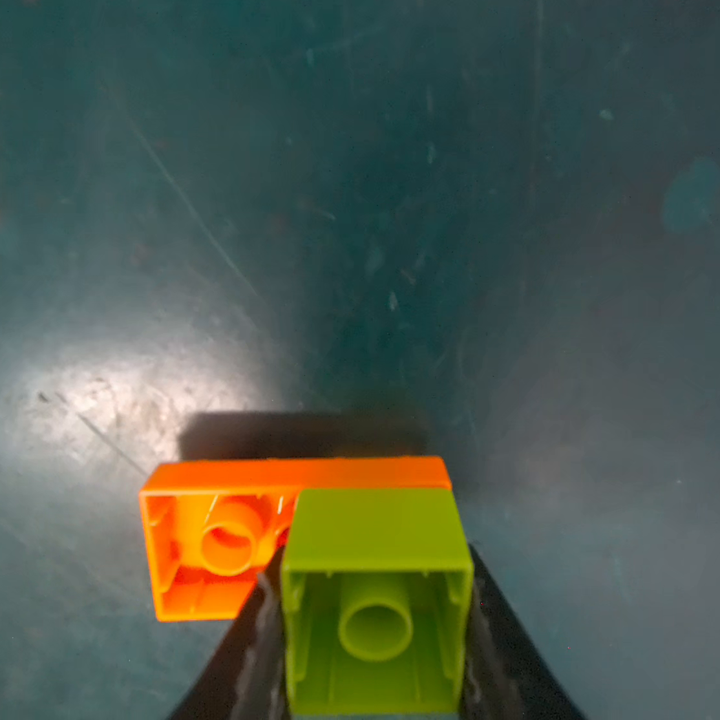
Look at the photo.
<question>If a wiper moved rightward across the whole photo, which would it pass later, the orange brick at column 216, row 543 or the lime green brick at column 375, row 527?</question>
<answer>the lime green brick</answer>
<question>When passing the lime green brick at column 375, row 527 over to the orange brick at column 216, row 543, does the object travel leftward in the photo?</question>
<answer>yes</answer>
